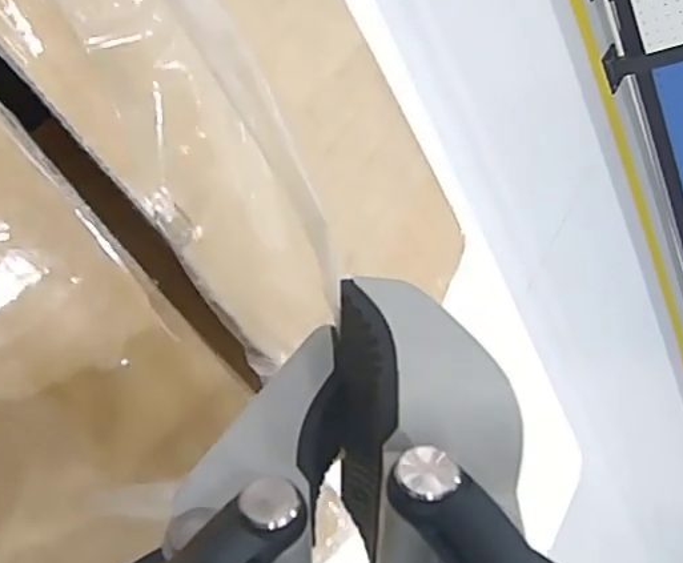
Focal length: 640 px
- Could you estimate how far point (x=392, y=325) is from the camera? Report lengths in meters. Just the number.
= 0.107
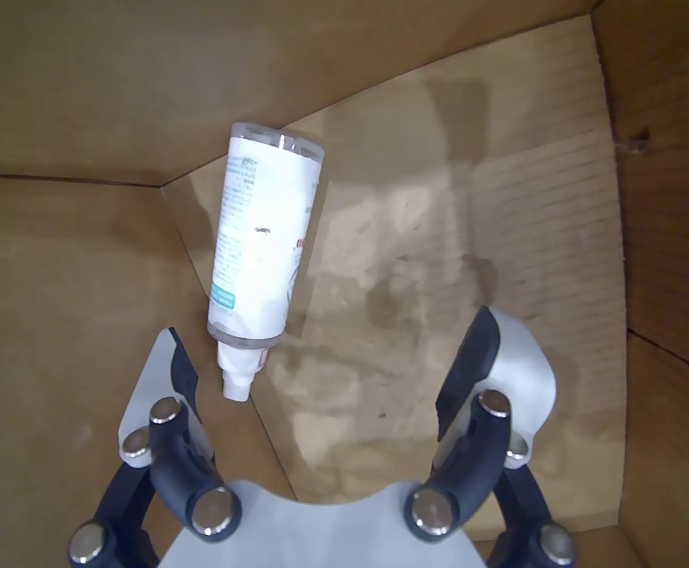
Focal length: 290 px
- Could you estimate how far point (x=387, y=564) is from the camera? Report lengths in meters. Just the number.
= 0.046
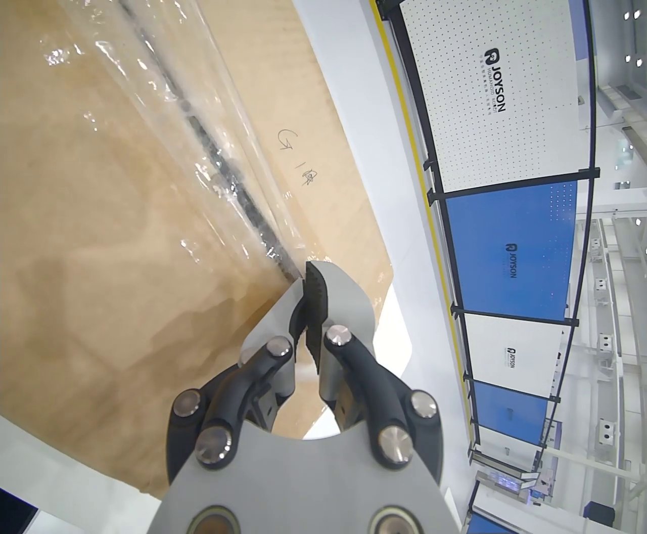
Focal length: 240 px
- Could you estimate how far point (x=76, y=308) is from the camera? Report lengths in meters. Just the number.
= 0.085
